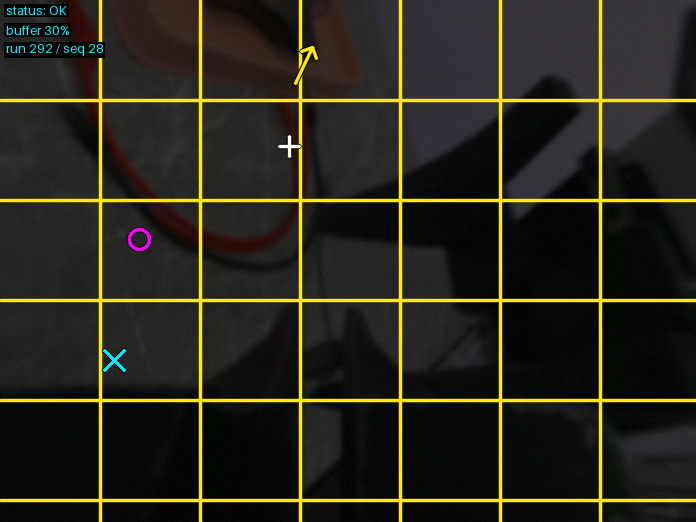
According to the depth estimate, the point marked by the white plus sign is 48.9 cm from the camera.
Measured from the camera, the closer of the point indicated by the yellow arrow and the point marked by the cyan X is the point marked by the cyan X.
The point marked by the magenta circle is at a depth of 31.6 cm.
